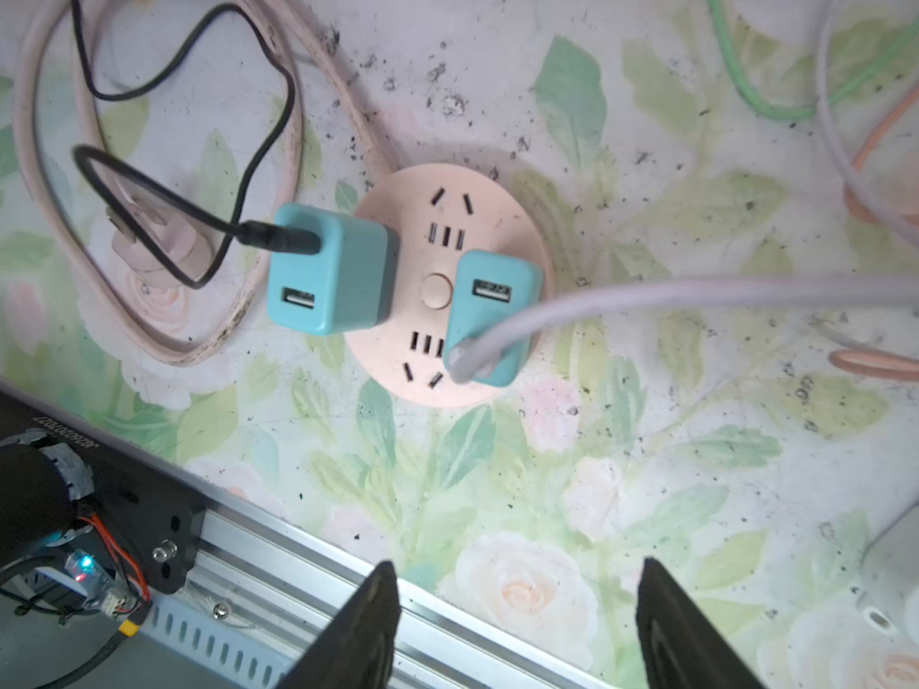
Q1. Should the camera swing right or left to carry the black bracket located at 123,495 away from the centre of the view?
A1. right

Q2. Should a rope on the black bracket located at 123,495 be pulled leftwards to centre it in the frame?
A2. no

